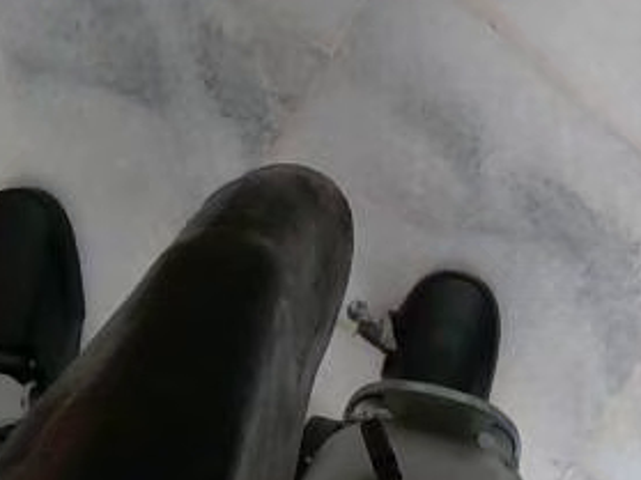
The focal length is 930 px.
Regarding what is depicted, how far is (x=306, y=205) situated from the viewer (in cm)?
8.8

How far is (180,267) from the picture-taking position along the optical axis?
0.248ft

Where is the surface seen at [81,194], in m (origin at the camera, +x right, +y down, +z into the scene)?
(-0.166, -0.034, 0.673)

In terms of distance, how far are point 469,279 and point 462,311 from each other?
0.03 meters

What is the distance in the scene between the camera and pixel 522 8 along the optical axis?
608mm

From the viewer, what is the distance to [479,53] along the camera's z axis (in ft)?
2.02

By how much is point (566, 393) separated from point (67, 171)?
38.0 cm

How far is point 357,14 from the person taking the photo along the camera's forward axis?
628 mm

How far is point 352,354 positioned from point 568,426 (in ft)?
0.51

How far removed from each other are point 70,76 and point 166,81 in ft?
0.23

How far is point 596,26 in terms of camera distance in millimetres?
600

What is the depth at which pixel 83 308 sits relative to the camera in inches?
26.67

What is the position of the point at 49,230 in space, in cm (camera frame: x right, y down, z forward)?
(-18.5, -0.8, 66.5)

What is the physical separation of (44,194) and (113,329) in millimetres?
632

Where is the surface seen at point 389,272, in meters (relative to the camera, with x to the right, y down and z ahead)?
(0.048, 0.022, 0.638)

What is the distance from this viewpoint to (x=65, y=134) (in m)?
0.67

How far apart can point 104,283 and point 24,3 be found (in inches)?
8.11

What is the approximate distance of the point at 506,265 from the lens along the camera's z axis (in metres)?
0.62
